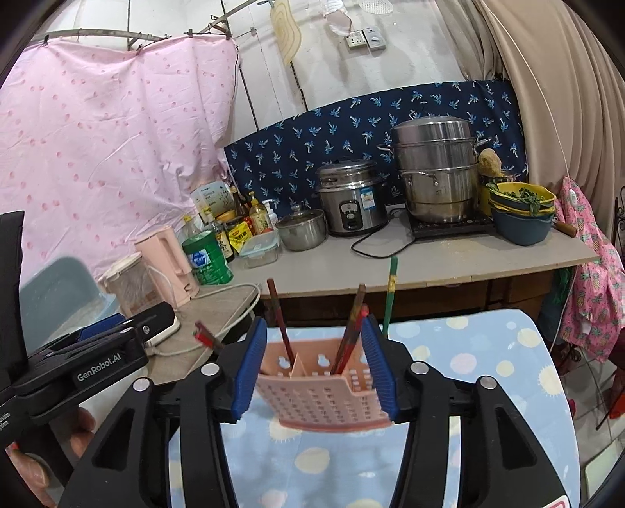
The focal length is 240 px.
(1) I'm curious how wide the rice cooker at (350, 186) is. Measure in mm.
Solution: roughly 227 mm
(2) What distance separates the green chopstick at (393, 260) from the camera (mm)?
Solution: roughly 264 mm
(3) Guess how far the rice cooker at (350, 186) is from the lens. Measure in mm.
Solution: roughly 788 mm
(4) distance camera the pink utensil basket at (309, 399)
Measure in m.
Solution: roughly 0.267 m
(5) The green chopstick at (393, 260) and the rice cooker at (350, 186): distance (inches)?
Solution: roughly 23.0 in
